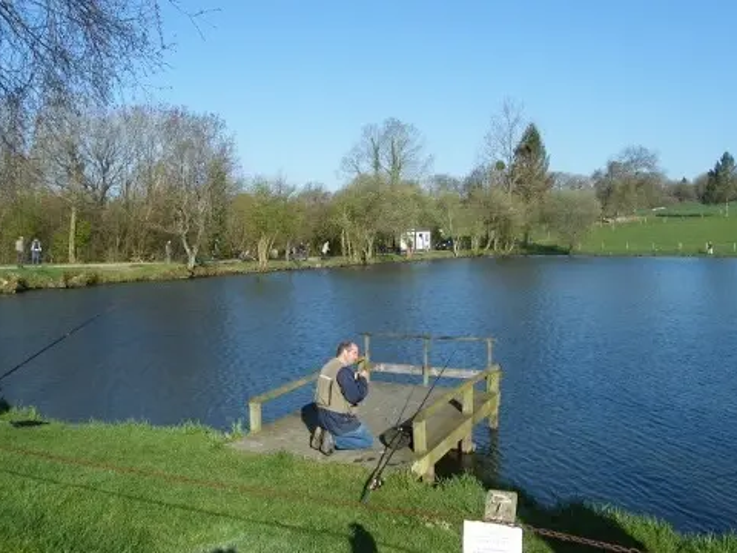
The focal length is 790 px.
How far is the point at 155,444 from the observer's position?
10.7 meters

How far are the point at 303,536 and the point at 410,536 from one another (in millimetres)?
999

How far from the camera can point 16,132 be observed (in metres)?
7.83

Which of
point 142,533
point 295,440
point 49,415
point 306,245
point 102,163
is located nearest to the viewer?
point 142,533

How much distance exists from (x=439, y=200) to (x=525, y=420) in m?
63.6

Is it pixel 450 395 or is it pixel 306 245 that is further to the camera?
pixel 306 245

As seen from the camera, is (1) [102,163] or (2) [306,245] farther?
(2) [306,245]

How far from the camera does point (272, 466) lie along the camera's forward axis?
9.76 metres

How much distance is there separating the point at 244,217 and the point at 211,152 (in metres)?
7.12

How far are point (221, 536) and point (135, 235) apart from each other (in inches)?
2091

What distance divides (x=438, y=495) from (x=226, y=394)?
10034mm

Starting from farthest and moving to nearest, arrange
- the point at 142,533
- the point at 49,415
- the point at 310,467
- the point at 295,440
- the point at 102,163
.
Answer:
the point at 102,163 → the point at 49,415 → the point at 295,440 → the point at 310,467 → the point at 142,533

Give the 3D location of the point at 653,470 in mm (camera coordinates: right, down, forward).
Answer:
(4613, 3148, 12918)

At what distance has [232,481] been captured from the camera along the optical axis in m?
8.89

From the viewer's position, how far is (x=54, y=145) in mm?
8695

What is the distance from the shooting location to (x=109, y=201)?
55.1m

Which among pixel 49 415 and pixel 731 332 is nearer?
pixel 49 415

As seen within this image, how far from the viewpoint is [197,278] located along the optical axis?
168 feet

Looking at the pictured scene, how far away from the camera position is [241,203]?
5859cm

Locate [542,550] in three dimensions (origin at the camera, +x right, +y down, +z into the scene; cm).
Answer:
(165, 260, 754)

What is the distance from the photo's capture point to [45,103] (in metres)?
7.79

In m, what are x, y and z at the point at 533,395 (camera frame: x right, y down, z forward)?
(3.74, 2.70, 17.99)

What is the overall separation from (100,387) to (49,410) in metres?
2.40
